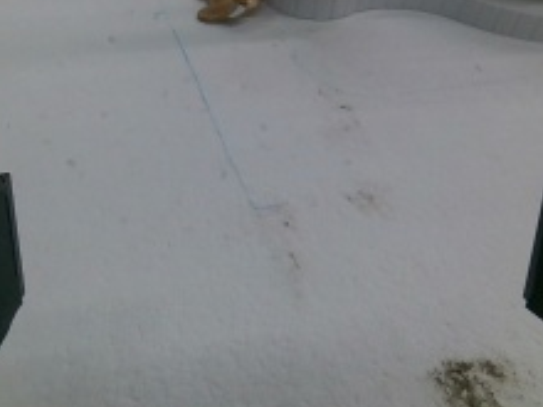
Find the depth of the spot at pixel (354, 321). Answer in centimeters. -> 17 centimeters
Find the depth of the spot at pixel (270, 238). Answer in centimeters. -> 19 centimeters
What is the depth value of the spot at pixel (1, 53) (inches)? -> 10 inches
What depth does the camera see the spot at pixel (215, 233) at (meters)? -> 0.19 meters
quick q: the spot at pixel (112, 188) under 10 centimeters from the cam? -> no
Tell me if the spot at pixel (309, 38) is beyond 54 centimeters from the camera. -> no
